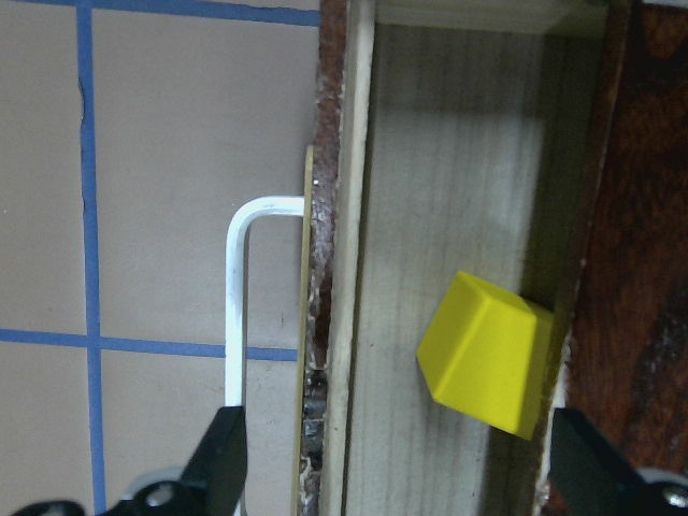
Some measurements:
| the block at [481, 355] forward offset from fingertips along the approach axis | 0.041 metres. |
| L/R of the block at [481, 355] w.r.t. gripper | Right. |
